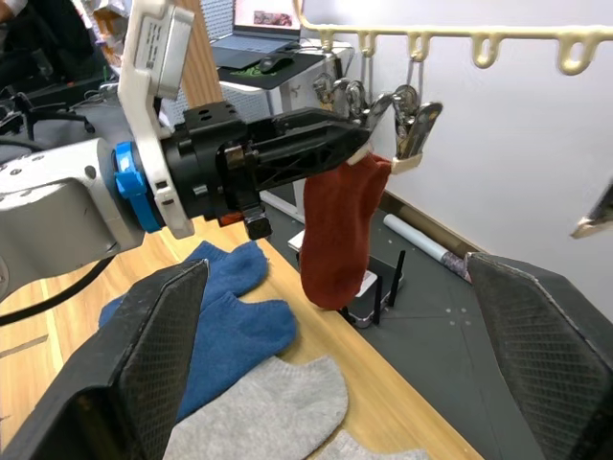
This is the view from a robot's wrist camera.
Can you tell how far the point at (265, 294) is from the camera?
39 centimetres
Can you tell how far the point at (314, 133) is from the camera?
20 centimetres
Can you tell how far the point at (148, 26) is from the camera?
16 centimetres
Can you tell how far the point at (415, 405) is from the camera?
30 centimetres
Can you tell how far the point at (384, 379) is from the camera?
31 centimetres
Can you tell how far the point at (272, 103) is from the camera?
102 centimetres
